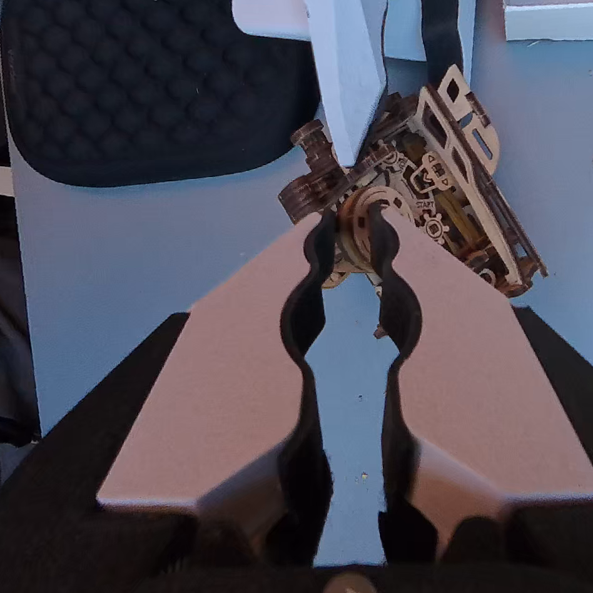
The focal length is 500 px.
From the viewpoint of this photo, the surface at (34, 245) is 0.32 m away.
Of the surface at (430, 106) and the surface at (160, 491), the one with the larger depth is the surface at (430, 106).
Along the camera's viewing axis, the surface at (148, 16) is 0.25 m out.
